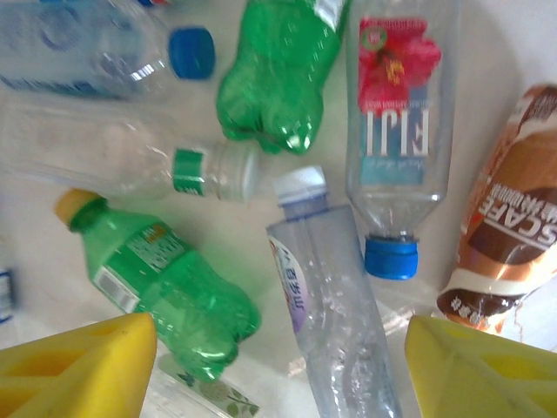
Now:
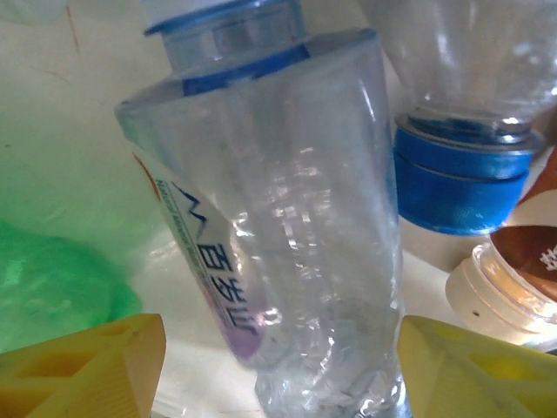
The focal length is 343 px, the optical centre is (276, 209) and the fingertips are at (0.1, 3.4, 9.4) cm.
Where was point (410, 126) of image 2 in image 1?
[370, 237]
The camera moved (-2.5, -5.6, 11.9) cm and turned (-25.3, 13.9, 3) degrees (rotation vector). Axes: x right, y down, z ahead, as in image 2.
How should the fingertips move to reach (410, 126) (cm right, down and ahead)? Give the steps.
Same point in image 1: (370, 237)
Lens distortion: small
Without the rotation = (370, 237) rotated by (25.3, -13.9, -3) degrees = (284, 78)
Disparity in x = 284 - 410 = -126 px
Pixels from centre = 284 - 276 = 8 px
Depth = (focal length * move right - pixels from centre * move ahead) / disparity = (343 * (-2.5) - 8 * 11.9) / (-126) = (-857.5 - 95.2) / (-126) = -952.7 / (-126) = 7.6 cm
Right of the camera = (x - centre x) * depth / focal length = (410 - 276) * 7.6 / 343 = 3.0 cm
Down from the camera = (y - centre y) * depth / focal length = (126 - 209) * 7.6 / 343 = -1.8 cm
Offset = (right, down, depth) - fingertips = (3.0, -1.8, 7.6) - (0.1, 3.4, 9.4) = (2.9, -5.2, -1.8) cm
Would the fingertips close on that exact spot? no
